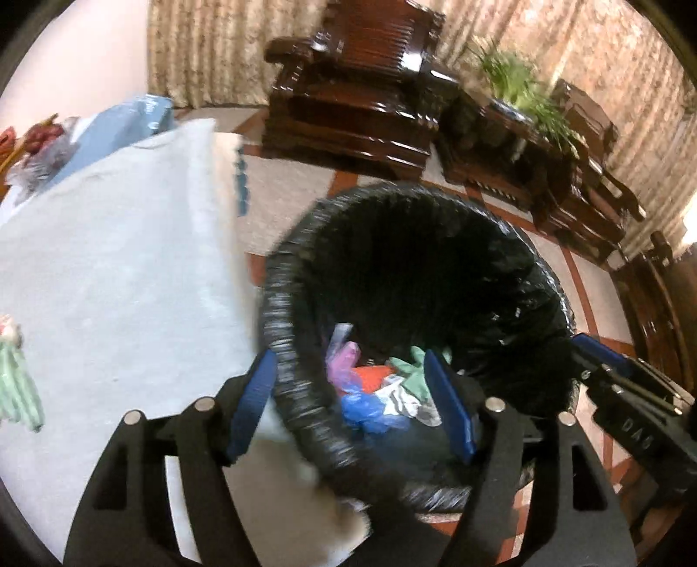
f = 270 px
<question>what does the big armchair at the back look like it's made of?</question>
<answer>Dark polished wood</answer>
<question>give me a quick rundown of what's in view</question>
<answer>The gripper is over a round bin with a black liner and some colorful scraps at the bottom. To the left is a table with a pale cloth, with fruit and a blue bag at its far end. Dark chairs, a green plant and patterned curtains are in the background.</answer>
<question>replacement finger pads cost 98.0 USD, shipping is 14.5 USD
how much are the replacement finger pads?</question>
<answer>98.0 USD</answer>
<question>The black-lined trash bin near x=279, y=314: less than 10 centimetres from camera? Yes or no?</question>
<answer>No</answer>
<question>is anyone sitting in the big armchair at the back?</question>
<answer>No, it's empty</answer>
